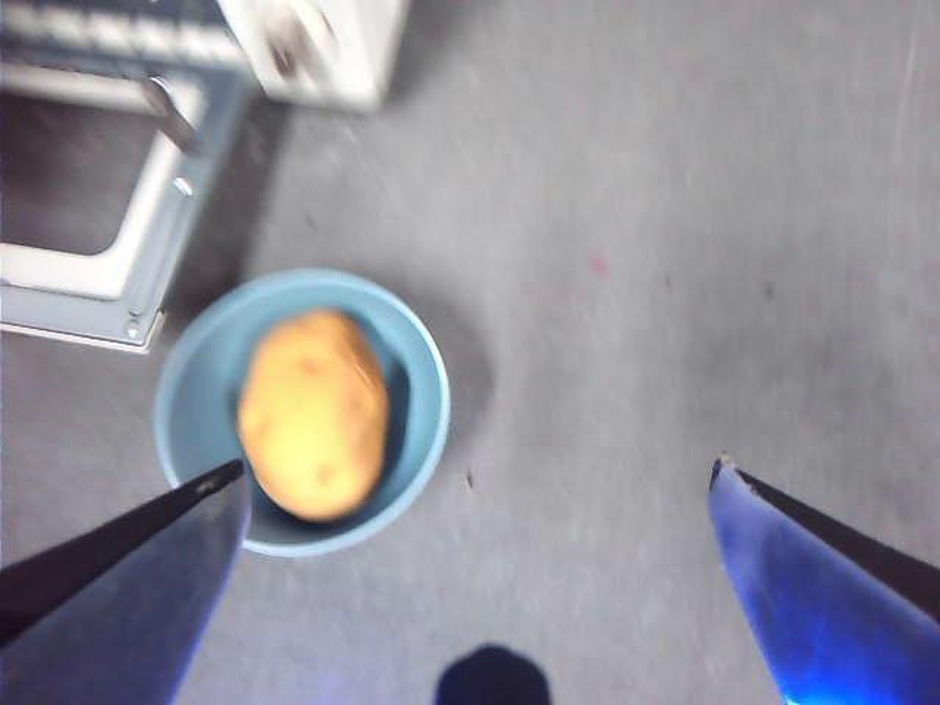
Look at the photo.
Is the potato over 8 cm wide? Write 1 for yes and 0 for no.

0

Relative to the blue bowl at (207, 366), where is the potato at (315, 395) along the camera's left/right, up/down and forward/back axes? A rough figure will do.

5 cm to the right, 1 cm down, 2 cm back

